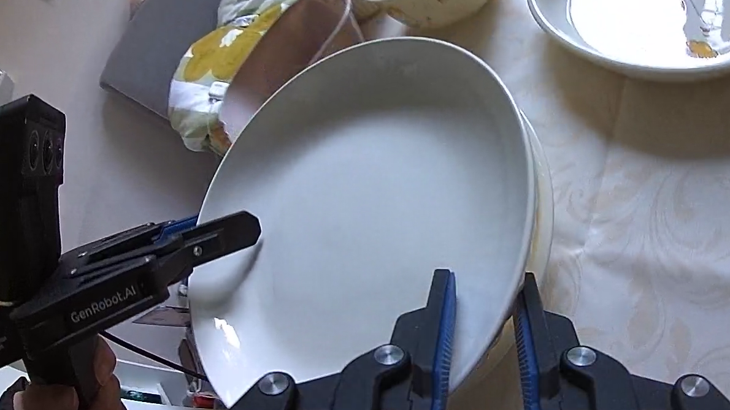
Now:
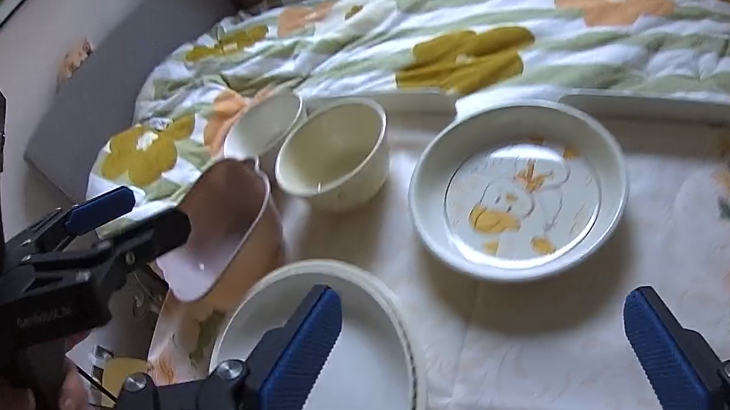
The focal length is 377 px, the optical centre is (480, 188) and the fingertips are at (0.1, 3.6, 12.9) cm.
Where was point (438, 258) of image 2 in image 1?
[570, 48]
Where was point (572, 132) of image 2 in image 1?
out of view
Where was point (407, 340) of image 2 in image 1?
[532, 155]
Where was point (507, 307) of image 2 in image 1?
[661, 121]
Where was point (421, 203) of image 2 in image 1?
[543, 0]
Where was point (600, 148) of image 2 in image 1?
out of view
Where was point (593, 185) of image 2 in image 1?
out of view
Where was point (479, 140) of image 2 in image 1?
out of view
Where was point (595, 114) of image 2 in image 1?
out of view
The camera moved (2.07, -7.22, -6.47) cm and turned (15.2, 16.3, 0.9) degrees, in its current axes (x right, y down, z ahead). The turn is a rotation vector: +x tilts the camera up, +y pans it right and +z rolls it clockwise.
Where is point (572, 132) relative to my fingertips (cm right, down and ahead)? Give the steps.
Match in image 1: out of view, so can't triangulate
Depth by eye ≈ 34.0 cm
Right of the camera ≈ 8.5 cm
Down from the camera ≈ -5.2 cm
Offset = (right, down, depth) - fingertips = (8.5, -5.2, 34.0) - (0.1, 3.6, 12.9) = (8.4, -8.8, 21.1) cm
Would the fingertips close on that exact spot? no
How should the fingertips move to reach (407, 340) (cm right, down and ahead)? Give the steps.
Match in image 1: (532, 155)
Lens distortion: too large to triangulate
Depth by eye ≈ 22.4 cm
Right of the camera ≈ -4.7 cm
Down from the camera ≈ 9.7 cm
Offset = (right, down, depth) - fingertips = (-4.7, 9.7, 22.4) - (0.1, 3.6, 12.9) = (-4.8, 6.1, 9.5) cm
Would the fingertips close on that exact spot? no
